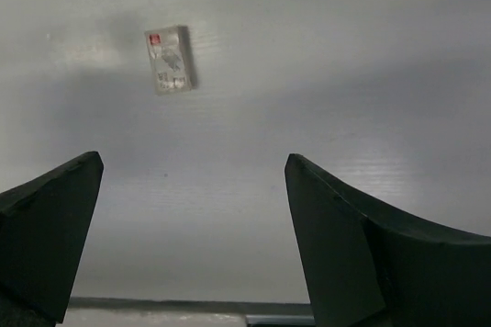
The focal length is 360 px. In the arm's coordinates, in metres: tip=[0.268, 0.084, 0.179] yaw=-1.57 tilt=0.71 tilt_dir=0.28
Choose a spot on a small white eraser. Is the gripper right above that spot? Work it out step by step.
Small white eraser: pixel (167, 44)
Where the gripper would land: (244, 101)
Error right in the picture ≈ -0.063 m
Error up in the picture ≈ 0.048 m
Picture right, in the arm's axes = (cos(yaw), sin(yaw)) = (cos(-1.57), sin(-1.57)) = (0.001, -1.000)
Picture up, in the arm's axes = (-sin(yaw), cos(yaw)) = (1.000, 0.001)
Move = error right × picture right + error up × picture up = -0.063 × (0.001, -1.000) + 0.048 × (1.000, 0.001) = (0.048, 0.063) m
New position = tip + move = (0.268, 0.084) + (0.048, 0.063) = (0.316, 0.147) m
Distance to move = √(0.048² + 0.063²) = 0.079 m
Lined up (within 0.02 m)? 0.079 ≥ 0.02, so no
